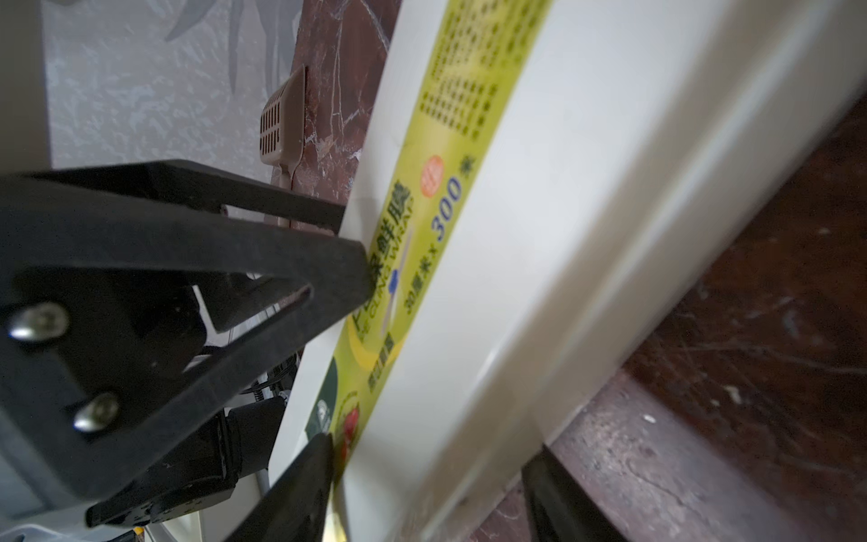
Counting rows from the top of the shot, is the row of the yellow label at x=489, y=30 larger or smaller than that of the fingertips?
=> Smaller.
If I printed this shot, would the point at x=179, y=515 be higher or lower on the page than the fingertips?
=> Lower.
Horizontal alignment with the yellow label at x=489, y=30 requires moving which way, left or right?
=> Right.
